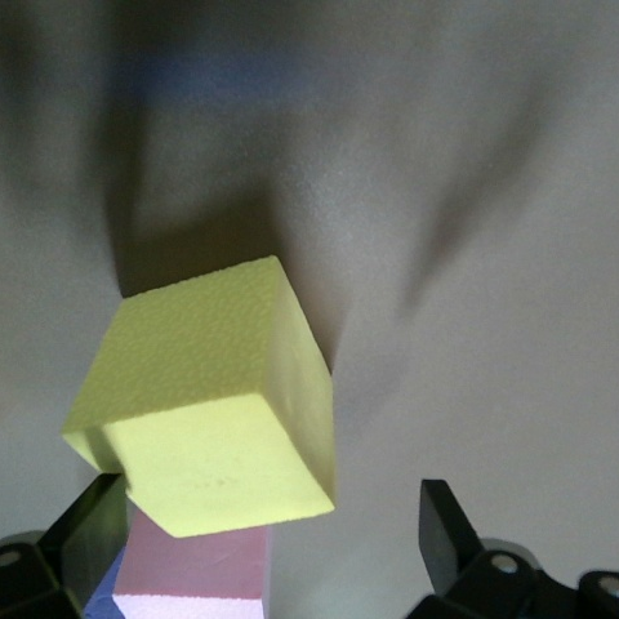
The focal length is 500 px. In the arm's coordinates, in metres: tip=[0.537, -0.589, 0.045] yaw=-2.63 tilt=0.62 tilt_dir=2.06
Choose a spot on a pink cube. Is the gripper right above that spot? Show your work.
Pink cube: pixel (203, 577)
Going straight down, the gripper lands at: (274, 504)
Error right in the image ≈ -0.032 m
Error up in the image ≈ -0.057 m
Image right, in the arm's axes = (cos(yaw), sin(yaw)) = (cos(-2.63), sin(-2.63)) = (-0.872, -0.490)
Image up, in the arm's axes = (-sin(yaw), cos(yaw)) = (0.490, -0.872)
Move = error right × image right + error up × image up = -0.032 × (-0.872, -0.490) + (-0.057) × (0.490, -0.872) = (0.000, 0.065) m
New position = tip + move = (0.537, -0.589) + (0.000, 0.065) = (0.537, -0.524) m
Length of the move = √(0.000² + 0.065²) = 0.065 m
Lined up (within 0.02 m)? 0.065 ≥ 0.02, so no
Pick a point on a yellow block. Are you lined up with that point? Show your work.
Yellow block: pixel (205, 399)
Going straight down, the gripper lands at: (274, 504)
Error right in the image ≈ -0.013 m
Error up in the image ≈ 0.058 m
Image right, in the arm's axes = (cos(yaw), sin(yaw)) = (cos(-2.63), sin(-2.63)) = (-0.872, -0.490)
Image up, in the arm's axes = (-sin(yaw), cos(yaw)) = (0.490, -0.872)
Move = error right × image right + error up × image up = -0.013 × (-0.872, -0.490) + 0.058 × (0.490, -0.872) = (0.040, -0.044) m
New position = tip + move = (0.537, -0.589) + (0.040, -0.044) = (0.577, -0.633) m
Length of the move = √(0.040² + (-0.044)²) = 0.059 m
Lined up (within 0.02 m)? 0.059 ≥ 0.02, so no
